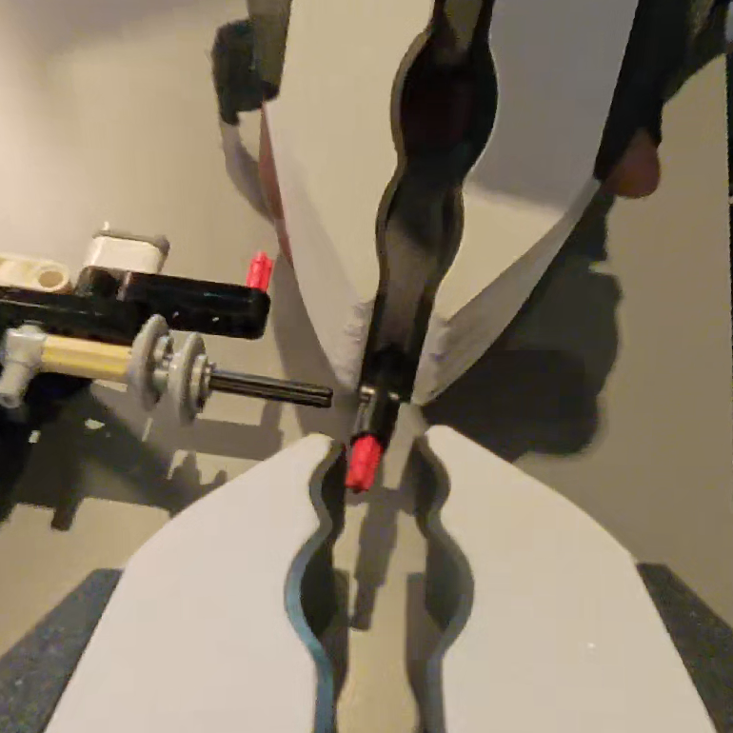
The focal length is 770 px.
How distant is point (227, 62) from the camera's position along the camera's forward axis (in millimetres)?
272

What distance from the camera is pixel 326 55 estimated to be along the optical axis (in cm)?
15.2

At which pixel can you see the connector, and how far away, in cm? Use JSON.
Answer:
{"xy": [383, 387], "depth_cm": 14.9}

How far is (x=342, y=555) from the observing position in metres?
0.171

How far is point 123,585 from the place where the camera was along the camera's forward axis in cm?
9.0

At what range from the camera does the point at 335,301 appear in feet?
0.500

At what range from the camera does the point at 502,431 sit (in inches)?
7.68

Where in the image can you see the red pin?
(363, 463)

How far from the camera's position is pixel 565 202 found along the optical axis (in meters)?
0.152

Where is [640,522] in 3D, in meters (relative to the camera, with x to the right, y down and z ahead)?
(0.067, 0.040, 0.182)

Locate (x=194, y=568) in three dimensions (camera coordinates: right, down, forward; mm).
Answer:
(-21, 26, 93)

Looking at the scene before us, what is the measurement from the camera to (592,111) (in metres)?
0.153
